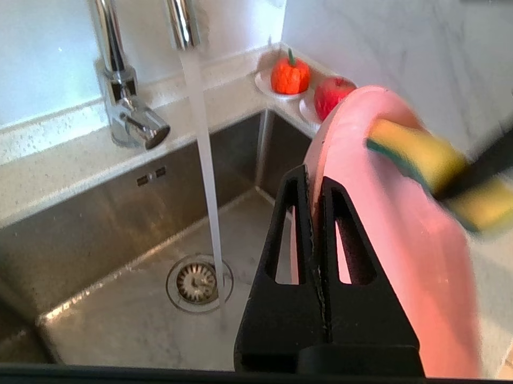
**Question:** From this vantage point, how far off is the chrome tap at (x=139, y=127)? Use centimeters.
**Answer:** 44.3 centimetres

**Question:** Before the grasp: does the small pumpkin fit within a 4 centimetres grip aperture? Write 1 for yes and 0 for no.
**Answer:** 0

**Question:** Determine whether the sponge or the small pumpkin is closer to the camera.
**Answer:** the sponge

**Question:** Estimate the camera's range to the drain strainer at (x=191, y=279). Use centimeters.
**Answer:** 66.6 centimetres

